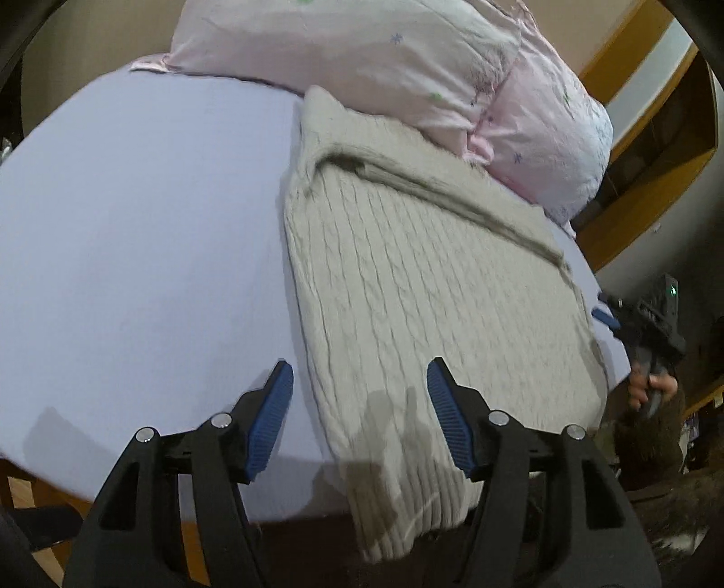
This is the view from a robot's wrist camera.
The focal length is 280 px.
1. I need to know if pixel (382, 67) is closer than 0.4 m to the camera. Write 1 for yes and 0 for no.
1
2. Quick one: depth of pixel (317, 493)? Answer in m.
0.088 m
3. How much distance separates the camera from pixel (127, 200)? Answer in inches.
4.2 in
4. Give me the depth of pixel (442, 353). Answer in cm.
15.0 cm
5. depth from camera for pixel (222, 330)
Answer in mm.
105 mm
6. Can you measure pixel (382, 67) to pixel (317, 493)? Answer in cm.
37.5 cm
